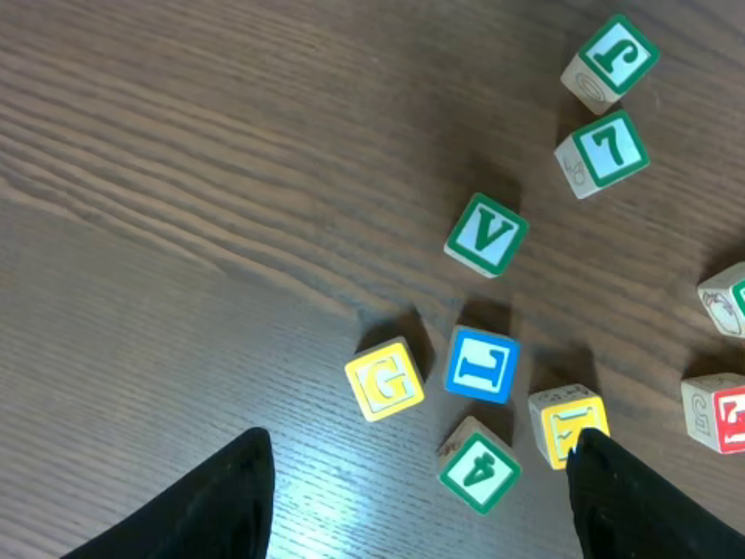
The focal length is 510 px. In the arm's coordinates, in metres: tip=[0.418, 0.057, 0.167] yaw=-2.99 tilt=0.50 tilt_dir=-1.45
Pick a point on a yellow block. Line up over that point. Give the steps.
Yellow block: at (385, 379)
Where the gripper would land: (409, 364)
Gap right in the picture ≈ -0.012 m
Gap up in the picture ≈ -0.006 m
Picture right, in the arm's axes = (cos(yaw), sin(yaw)) = (cos(-2.99), sin(-2.99)) = (-0.989, -0.151)
Picture up, in the arm's axes = (-sin(yaw), cos(yaw)) = (0.151, -0.989)
Move = gap right × picture right + gap up × picture up = -0.012 × (-0.989, -0.151) + (-0.006) × (0.151, -0.989) = (0.011, 0.008) m
New position = tip + move = (0.418, 0.057) + (0.011, 0.008) = (0.429, 0.065) m
Length of the move = √(0.011² + 0.008²) = 0.014 m
Already lined up (within 0.02 m)? 0.014 < 0.02, so yes
